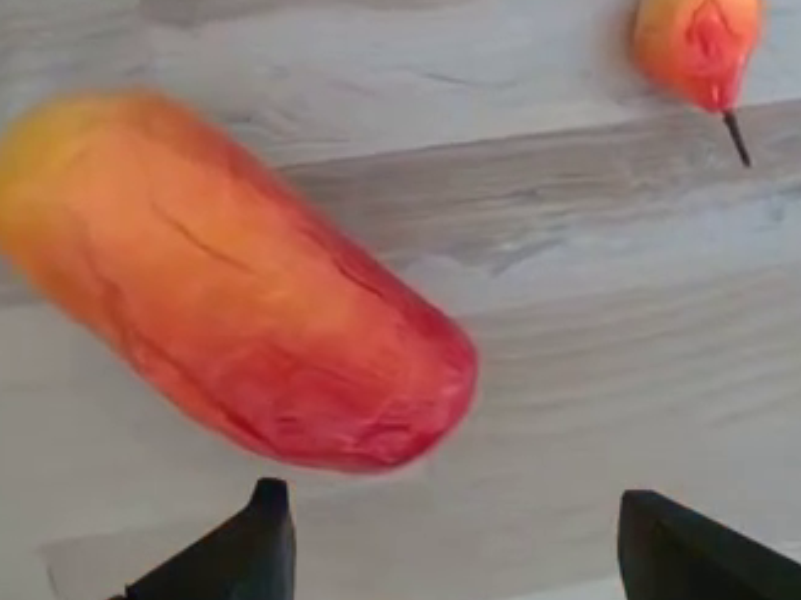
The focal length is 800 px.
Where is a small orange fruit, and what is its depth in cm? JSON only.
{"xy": [699, 30], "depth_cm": 18.2}
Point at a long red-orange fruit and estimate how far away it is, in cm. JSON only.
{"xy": [226, 280], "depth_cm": 15.1}
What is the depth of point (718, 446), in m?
0.243
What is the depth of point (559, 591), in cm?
24.7
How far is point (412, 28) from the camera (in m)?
0.191
